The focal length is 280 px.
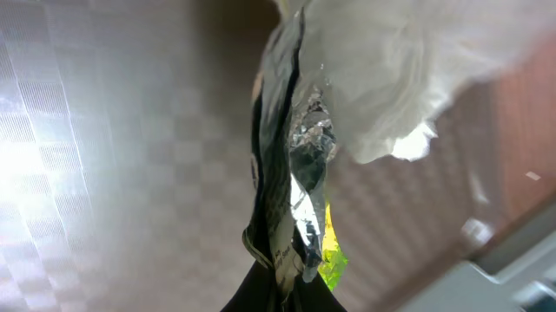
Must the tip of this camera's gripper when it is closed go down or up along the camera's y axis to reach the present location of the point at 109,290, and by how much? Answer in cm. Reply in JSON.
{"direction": "down", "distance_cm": 4.6}

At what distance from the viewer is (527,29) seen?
0.17 meters

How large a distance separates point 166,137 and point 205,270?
103 millimetres

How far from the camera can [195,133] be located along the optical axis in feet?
0.43

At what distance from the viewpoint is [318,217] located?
0.08 m

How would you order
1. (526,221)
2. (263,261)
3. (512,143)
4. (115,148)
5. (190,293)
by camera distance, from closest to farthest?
1. (263,261)
2. (115,148)
3. (190,293)
4. (512,143)
5. (526,221)

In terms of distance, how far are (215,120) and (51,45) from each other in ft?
0.21

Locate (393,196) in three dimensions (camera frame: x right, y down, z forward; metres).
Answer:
(0.086, 0.031, 0.215)

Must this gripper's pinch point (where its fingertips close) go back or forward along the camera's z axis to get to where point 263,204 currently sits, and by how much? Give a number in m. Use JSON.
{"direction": "back", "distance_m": 0.019}

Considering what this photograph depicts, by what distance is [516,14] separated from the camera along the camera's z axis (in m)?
0.17

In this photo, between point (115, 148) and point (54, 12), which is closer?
point (54, 12)

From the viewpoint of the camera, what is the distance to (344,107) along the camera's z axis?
0.499 ft

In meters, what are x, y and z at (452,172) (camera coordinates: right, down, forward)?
(0.139, 0.013, 0.227)

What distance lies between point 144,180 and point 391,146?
0.481 feet

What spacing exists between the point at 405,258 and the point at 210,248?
0.21 metres

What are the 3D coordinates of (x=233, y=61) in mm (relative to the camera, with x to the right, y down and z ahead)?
(-20, -40, 120)

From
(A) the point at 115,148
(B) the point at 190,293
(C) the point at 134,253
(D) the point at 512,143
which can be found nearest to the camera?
(A) the point at 115,148

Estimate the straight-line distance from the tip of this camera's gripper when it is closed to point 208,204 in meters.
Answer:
0.07

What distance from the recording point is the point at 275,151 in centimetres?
7.5

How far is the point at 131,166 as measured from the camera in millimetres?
129

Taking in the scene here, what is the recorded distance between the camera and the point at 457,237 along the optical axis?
0.30 metres

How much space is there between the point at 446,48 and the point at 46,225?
0.737 feet

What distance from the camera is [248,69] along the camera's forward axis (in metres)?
0.12

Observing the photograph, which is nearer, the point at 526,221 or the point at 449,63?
the point at 449,63

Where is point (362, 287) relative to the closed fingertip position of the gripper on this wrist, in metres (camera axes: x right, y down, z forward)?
(0.084, 0.099, 0.188)

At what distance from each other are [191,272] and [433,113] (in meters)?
0.19

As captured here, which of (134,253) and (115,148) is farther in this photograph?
(134,253)
